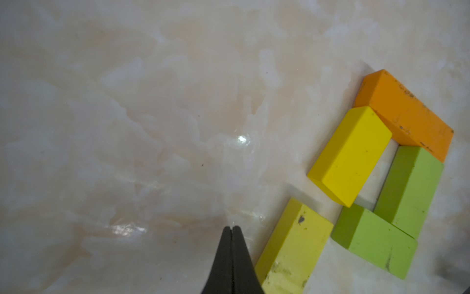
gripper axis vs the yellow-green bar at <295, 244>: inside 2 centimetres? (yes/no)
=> No.
